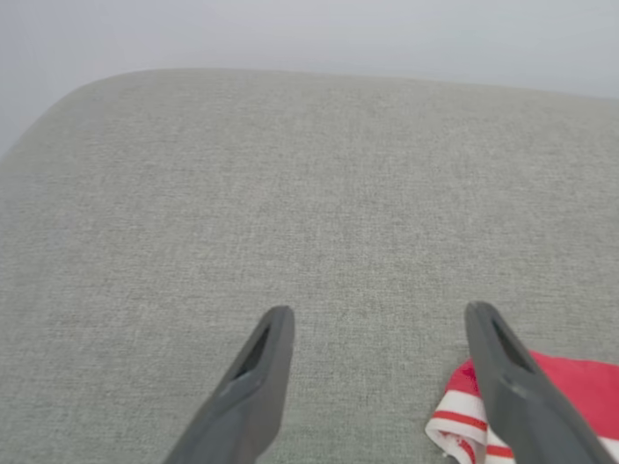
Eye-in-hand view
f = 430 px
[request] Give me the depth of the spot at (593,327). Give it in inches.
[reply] 7.2 inches
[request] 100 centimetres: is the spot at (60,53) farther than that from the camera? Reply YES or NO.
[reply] NO
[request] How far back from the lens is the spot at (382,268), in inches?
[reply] 8.7 inches
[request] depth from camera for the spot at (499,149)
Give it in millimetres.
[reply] 280 millimetres
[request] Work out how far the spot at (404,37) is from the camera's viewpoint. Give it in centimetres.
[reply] 47.3 centimetres
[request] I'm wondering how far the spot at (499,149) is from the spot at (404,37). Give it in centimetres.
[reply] 25.0 centimetres
